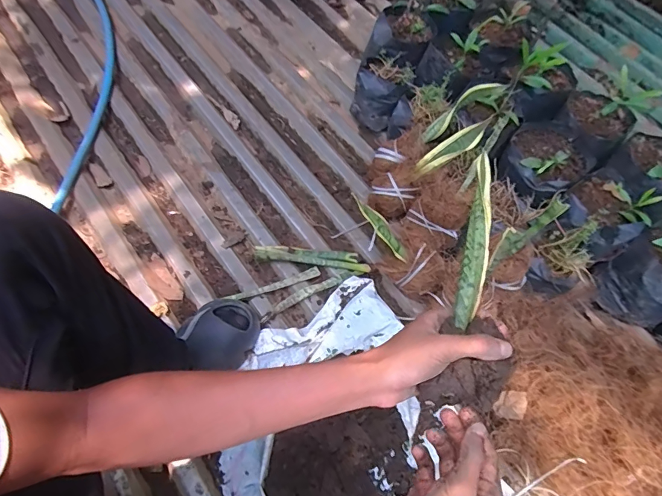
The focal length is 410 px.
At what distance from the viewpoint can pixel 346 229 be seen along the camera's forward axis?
0.87 metres

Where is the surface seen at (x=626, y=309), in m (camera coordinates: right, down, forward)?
(0.549, 0.115, 0.795)

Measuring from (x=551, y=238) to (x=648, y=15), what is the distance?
3.353 ft

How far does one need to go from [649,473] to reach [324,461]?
475 millimetres

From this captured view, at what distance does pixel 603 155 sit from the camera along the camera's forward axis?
0.85 m

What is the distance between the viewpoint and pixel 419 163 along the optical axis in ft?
2.69

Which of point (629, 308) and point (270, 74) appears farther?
point (270, 74)

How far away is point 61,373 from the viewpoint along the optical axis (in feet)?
1.12

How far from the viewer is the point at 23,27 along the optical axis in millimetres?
1020

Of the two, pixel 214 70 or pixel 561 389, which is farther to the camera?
pixel 214 70

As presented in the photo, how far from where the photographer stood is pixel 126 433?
32.9cm

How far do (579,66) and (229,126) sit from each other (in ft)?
3.14

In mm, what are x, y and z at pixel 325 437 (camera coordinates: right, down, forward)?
(-9, 301, 652)

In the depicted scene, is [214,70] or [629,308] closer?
[629,308]

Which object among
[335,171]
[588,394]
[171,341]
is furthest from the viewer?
[335,171]

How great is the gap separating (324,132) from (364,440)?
27.33 inches

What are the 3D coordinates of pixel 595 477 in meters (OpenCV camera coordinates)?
(0.394, 0.342, 0.627)

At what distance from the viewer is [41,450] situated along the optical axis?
0.930 feet

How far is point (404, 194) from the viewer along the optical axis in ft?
2.72

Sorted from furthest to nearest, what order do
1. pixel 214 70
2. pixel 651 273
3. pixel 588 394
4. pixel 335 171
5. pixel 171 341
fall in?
1. pixel 214 70
2. pixel 335 171
3. pixel 651 273
4. pixel 588 394
5. pixel 171 341

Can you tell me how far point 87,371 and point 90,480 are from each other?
12.1 centimetres

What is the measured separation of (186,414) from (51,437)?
9.6 cm

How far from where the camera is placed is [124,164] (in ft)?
3.00
